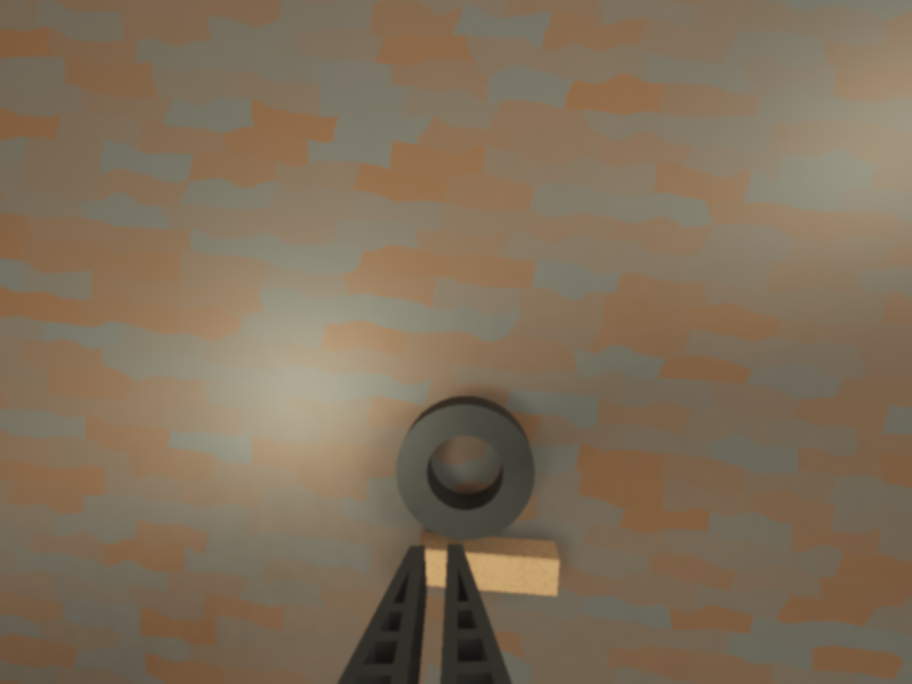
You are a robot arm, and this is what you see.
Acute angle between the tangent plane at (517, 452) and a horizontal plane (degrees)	0°
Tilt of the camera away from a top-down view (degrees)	6°
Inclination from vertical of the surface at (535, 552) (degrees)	2°
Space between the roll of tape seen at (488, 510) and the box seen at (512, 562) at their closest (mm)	6 millimetres
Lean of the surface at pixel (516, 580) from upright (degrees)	90°
